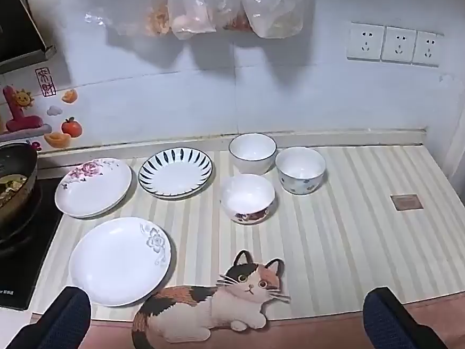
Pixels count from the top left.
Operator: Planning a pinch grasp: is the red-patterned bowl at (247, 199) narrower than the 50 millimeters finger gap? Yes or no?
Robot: No
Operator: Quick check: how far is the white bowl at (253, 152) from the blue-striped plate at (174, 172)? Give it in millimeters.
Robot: 201 millimeters
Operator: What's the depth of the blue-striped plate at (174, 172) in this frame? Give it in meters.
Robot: 0.824 meters
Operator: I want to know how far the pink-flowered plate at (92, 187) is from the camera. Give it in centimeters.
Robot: 81.0 centimeters
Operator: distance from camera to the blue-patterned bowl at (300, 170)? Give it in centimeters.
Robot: 74.7 centimeters
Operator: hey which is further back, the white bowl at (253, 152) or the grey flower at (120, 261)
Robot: The white bowl
